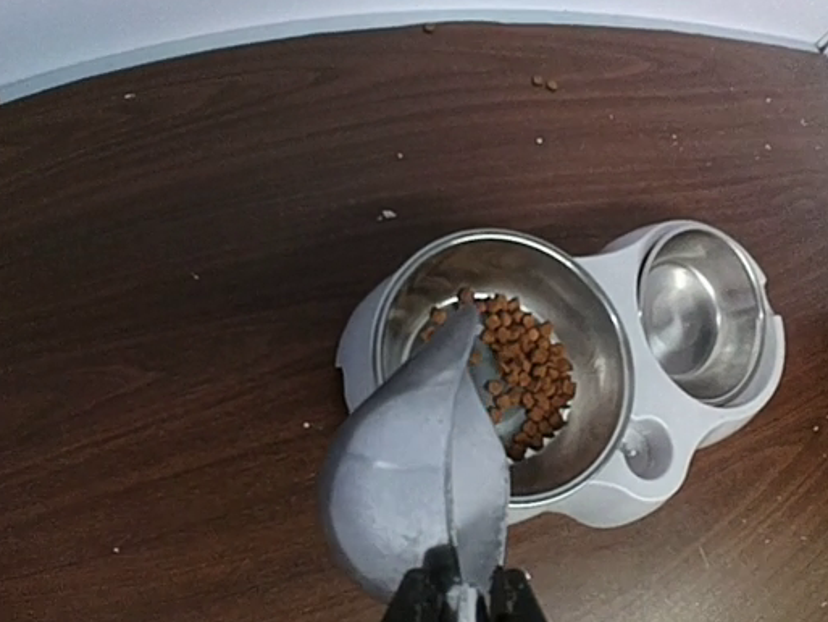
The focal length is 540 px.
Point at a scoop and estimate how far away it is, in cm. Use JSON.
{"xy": [414, 482], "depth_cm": 9.5}
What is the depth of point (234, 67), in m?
0.355
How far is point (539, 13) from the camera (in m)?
0.464
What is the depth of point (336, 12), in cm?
39.8
